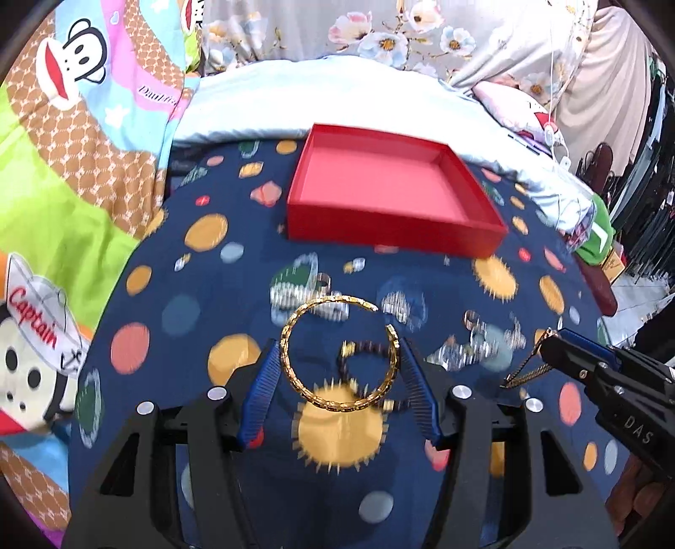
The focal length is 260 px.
I want to know how far the spot at x=460, y=210 is from the camera. I need it in cm. A rough figure will do. Write numbers in words.
Answer:
thirty-four centimetres
I want to know how far the spot at x=373, y=183 is from the camera. I need it in cm. A rough figure will do. Write numbers in words.
Answer:
thirty-five centimetres
I want to know how far the spot at x=365, y=243 is from the camera. I need it in cm. A rough figure will do. Write numbers in words.
Answer:
twenty-seven centimetres
